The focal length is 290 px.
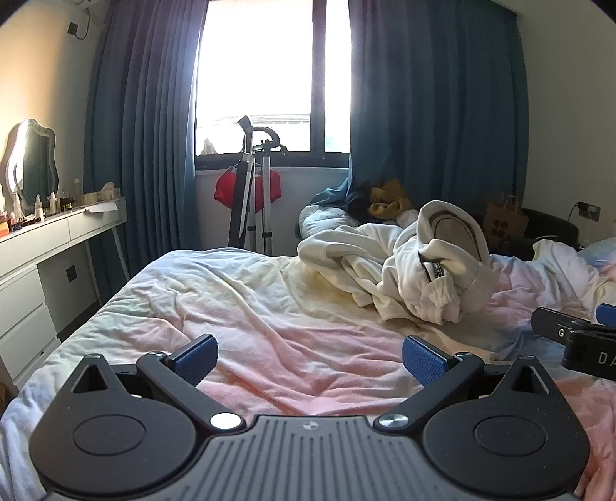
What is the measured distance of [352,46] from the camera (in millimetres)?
1337

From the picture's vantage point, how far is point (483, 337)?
434 mm

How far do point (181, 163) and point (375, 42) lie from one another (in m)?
1.427

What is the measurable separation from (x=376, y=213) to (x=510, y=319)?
928mm

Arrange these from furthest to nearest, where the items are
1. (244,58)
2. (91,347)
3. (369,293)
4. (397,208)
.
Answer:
(244,58), (397,208), (369,293), (91,347)

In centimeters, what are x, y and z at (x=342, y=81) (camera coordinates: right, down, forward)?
(21.5, -126.8, 163.3)

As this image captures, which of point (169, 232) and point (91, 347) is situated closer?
point (91, 347)

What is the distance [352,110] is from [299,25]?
2.919ft

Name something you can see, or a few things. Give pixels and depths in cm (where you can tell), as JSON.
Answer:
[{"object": "metal stand", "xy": [250, 193]}, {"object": "rumpled bed", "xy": [239, 293], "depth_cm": 56.4}, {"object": "white desk", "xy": [46, 239]}, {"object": "bright window", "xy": [270, 77]}, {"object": "crumpled white hoodie", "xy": [427, 270], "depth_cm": 42.1}, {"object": "mirror", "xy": [33, 162]}]

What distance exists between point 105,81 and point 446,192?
257.5 cm

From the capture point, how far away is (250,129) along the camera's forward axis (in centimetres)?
133.4

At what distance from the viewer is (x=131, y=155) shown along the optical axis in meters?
1.591

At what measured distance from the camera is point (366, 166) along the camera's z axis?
60.59 inches

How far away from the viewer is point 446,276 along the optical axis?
0.397m

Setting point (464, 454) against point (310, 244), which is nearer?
point (464, 454)

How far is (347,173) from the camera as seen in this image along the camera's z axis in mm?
1728

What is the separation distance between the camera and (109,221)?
1.417 meters

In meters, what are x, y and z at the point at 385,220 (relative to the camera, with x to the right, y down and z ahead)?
(0.355, -0.237, 1.331)
